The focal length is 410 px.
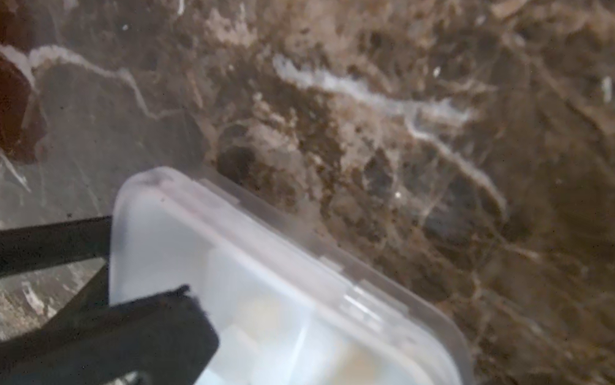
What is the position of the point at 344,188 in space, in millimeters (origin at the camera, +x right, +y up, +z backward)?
(9, 1, -96)

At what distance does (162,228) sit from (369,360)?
59mm

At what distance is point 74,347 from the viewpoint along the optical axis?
0.259 ft

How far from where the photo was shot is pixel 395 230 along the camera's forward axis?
9.1 centimetres

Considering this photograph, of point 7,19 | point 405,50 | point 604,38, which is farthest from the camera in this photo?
point 7,19

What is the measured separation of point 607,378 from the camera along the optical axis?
7.0 centimetres

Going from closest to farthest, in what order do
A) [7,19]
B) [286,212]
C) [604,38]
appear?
[604,38], [286,212], [7,19]

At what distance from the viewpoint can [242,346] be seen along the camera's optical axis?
0.10m

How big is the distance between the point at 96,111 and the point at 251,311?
3.45 inches

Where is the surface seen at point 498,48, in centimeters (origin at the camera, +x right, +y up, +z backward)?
(3.4, 2.4, -7.1)

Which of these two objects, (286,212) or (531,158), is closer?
(531,158)

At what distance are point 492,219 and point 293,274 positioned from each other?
42 mm

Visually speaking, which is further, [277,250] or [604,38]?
[277,250]

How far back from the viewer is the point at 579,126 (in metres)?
0.07

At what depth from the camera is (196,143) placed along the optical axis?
12.2 cm

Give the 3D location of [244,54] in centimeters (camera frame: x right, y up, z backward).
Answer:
(-1.4, 3.0, -10.5)

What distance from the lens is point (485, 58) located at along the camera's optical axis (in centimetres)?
7.3

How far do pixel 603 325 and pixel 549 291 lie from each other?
0.036 ft

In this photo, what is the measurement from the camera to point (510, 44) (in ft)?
0.23

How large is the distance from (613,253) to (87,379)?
3.87 inches

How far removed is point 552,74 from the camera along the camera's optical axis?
0.218ft

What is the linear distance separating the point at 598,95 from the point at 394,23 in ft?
0.13
